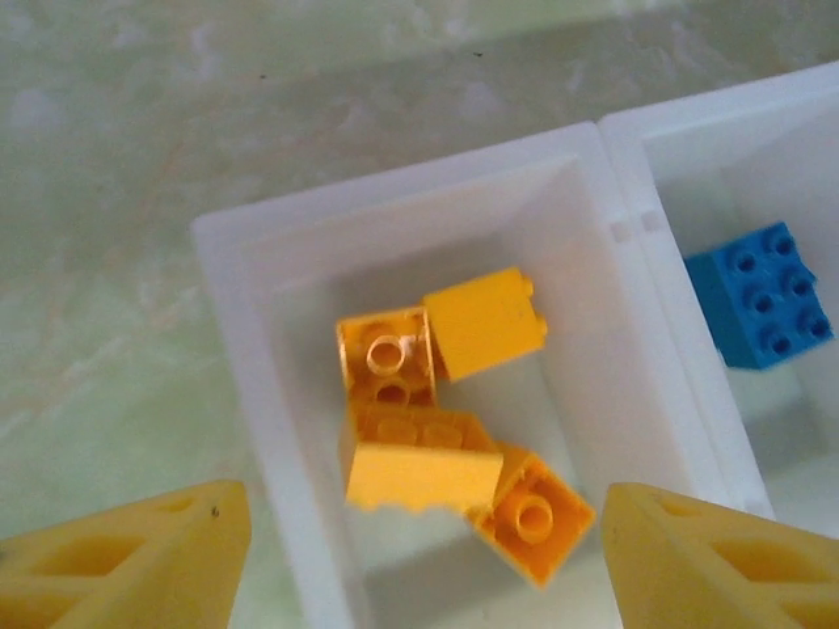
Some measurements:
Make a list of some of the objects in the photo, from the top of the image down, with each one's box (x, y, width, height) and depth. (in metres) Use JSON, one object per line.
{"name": "white plastic bin", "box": [600, 63, 239, 473], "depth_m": 0.233}
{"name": "white plastic bin", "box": [194, 123, 553, 506], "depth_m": 0.176}
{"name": "blue toy brick", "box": [686, 223, 148, 147], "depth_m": 0.187}
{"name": "yellow toy brick", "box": [423, 269, 124, 112], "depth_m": 0.187}
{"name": "yellow toy brick", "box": [337, 307, 100, 99], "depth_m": 0.187}
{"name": "yellow toy brick", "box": [341, 404, 162, 108], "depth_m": 0.157}
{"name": "yellow toy brick", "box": [468, 442, 127, 145], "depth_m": 0.174}

